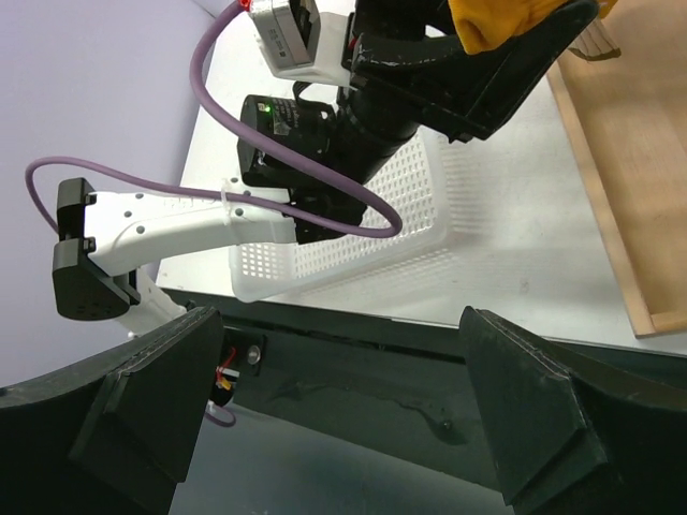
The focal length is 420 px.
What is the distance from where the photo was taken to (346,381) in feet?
2.028

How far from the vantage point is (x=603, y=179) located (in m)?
0.484

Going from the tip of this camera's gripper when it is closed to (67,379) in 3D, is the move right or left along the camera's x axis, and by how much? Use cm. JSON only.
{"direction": "left", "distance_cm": 5.0}

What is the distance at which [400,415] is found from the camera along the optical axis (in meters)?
0.559

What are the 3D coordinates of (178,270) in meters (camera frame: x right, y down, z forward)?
(-0.351, 0.032, 0.909)

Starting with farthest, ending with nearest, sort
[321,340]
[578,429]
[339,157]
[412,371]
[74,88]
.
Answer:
[74,88] > [321,340] > [412,371] > [339,157] > [578,429]

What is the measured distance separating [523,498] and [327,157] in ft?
0.876

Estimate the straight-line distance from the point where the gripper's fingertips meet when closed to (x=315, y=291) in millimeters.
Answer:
544

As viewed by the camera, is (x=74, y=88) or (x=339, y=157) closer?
(x=339, y=157)

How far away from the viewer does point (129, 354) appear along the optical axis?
0.096 meters

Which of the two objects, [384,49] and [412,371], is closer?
[384,49]

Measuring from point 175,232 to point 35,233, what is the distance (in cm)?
57.2

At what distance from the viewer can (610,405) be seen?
0.222ft

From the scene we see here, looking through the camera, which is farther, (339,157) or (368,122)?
(339,157)

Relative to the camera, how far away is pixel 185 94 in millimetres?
1022

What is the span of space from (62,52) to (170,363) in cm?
92.7

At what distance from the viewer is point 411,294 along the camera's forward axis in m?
0.592

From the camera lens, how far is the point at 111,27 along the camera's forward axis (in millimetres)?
864

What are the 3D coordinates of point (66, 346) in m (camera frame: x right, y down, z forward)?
(-0.530, 0.173, 0.805)

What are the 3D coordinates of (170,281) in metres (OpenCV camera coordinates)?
(-0.373, 0.056, 0.917)

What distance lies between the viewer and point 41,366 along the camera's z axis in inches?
30.34

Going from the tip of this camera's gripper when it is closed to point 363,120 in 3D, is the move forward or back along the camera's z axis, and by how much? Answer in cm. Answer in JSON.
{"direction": "forward", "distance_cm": 13.7}

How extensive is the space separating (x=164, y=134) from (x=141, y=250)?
0.712 meters

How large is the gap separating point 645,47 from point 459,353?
16.85 inches

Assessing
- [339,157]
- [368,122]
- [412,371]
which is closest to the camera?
[368,122]

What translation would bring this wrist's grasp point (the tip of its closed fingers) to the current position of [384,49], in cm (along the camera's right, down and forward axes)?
(2.7, -13.4, 8.5)

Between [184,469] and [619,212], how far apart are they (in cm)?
50.9
